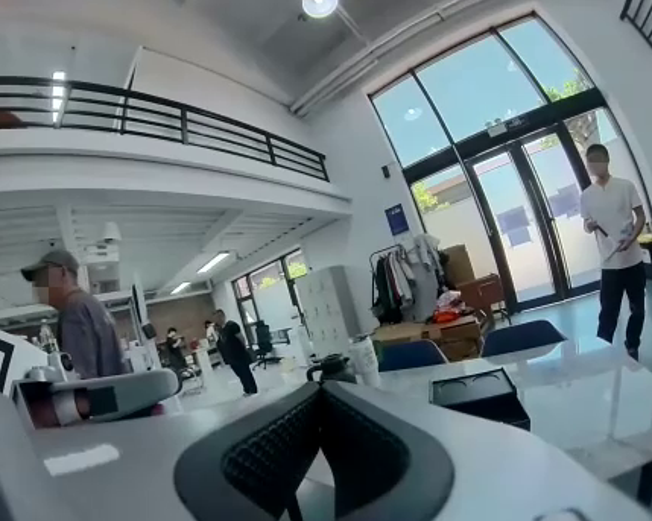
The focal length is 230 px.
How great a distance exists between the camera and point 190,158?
1.853 metres

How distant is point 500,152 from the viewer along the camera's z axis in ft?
8.652

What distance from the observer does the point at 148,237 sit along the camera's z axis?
273.4 centimetres

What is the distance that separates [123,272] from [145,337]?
321.1 centimetres

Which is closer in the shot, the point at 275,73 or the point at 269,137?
the point at 269,137

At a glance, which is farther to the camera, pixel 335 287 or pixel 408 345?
pixel 335 287

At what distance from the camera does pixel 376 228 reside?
3627 millimetres

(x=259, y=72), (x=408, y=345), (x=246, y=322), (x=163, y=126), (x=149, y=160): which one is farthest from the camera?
(x=246, y=322)

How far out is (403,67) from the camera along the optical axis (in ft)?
10.468

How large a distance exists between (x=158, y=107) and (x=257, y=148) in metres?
1.336

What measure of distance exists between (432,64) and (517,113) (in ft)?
5.402

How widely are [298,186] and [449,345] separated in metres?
2.551

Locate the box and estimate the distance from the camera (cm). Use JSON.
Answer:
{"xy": [482, 395], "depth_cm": 45.8}

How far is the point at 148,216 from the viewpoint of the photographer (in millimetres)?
2300

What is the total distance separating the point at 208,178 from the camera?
203.9cm

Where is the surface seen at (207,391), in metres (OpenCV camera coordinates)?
(-2.346, 2.561, 3.852)

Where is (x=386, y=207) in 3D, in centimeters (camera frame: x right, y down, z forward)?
(95.5, -84.3, 351.5)

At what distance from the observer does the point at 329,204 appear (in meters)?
3.453
